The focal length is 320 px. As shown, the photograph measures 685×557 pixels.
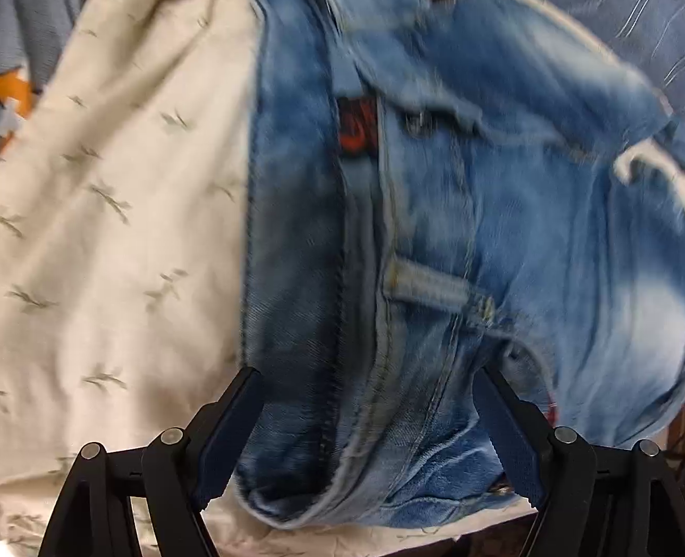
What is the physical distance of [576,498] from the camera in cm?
4.3

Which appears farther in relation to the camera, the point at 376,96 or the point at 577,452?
the point at 376,96

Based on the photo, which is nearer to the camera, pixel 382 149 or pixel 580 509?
pixel 580 509

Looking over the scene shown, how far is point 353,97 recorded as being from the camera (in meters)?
0.144

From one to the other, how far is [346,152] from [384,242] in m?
0.047

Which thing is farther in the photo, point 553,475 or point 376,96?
point 376,96

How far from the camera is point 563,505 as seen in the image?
43mm

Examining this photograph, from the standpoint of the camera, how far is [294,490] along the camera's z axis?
0.442 ft

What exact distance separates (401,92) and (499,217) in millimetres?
81

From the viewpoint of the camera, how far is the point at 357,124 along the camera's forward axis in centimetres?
14.2

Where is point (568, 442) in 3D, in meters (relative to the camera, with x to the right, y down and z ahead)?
(0.061, 0.045, 0.063)

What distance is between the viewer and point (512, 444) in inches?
2.96

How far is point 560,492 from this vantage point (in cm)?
4.7

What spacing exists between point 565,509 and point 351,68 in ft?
0.641

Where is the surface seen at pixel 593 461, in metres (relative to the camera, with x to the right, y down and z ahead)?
(0.062, 0.047, 0.052)

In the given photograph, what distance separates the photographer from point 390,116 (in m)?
0.143

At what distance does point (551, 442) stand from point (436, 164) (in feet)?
0.416

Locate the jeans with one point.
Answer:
[469,221]
